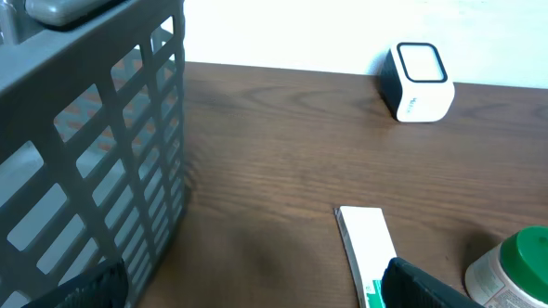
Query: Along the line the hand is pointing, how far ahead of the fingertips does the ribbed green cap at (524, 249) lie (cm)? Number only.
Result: 12.9
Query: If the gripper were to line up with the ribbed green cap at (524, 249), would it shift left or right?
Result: right
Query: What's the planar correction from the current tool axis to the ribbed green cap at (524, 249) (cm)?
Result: 23.3 right and 10.3 down
